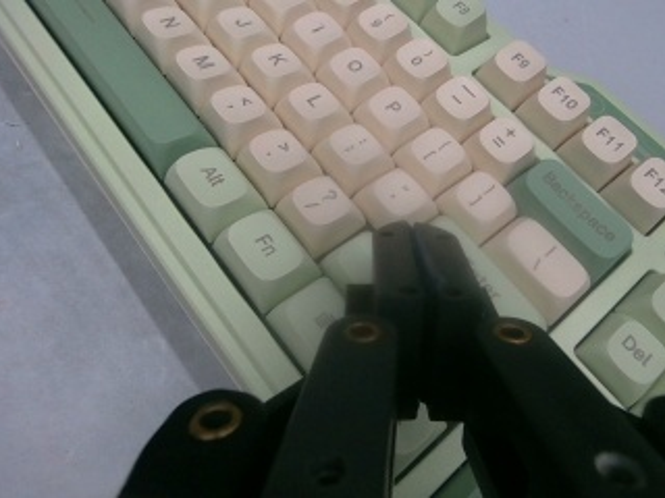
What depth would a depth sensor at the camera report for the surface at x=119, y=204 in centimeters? 12.4
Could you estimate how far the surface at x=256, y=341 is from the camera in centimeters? 10.6
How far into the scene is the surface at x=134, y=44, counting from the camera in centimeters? 13.6
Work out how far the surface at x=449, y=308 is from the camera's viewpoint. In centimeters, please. 7.4
